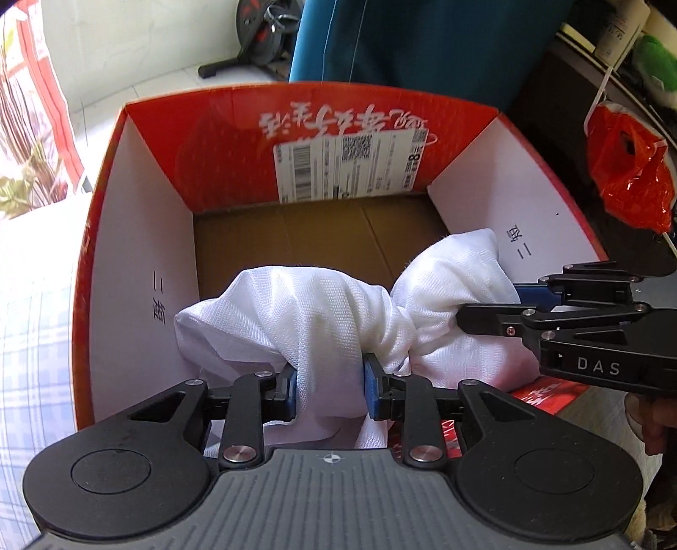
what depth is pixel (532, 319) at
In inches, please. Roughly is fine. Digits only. 5
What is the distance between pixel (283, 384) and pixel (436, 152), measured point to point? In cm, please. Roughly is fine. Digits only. 25
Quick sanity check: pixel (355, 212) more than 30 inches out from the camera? no
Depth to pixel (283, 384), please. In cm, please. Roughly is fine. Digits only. 10
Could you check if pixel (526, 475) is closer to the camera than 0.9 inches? no
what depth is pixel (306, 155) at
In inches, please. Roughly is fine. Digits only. 9
